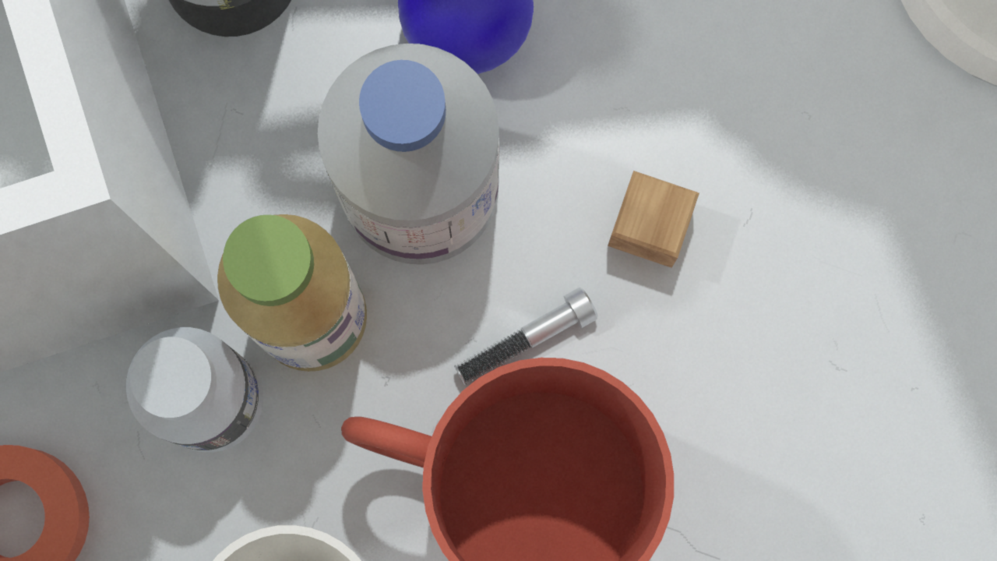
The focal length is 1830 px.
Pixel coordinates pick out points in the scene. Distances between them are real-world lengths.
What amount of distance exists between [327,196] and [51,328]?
133 millimetres

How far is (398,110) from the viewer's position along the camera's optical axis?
63.7cm

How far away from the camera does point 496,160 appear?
69.6 centimetres

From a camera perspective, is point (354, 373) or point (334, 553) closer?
point (334, 553)

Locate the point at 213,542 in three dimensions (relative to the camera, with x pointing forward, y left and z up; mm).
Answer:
(759, 118, -109)

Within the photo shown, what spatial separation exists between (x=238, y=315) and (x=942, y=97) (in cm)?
32.5

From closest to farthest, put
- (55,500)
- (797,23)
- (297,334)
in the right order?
(297,334), (55,500), (797,23)

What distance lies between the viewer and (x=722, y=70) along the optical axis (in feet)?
2.591

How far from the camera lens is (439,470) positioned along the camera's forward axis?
0.726 metres

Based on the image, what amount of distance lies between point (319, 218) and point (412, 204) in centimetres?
11.8

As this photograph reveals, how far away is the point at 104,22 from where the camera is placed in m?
0.694

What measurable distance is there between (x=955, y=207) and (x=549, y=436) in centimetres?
19.9

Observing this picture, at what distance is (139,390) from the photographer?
67.5cm

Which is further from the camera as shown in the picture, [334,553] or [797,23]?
[797,23]

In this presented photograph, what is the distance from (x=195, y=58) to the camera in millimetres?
791

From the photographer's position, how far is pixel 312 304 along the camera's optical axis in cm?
65.3

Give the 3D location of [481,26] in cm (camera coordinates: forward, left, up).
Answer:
(74.0, 0.7, 10.3)
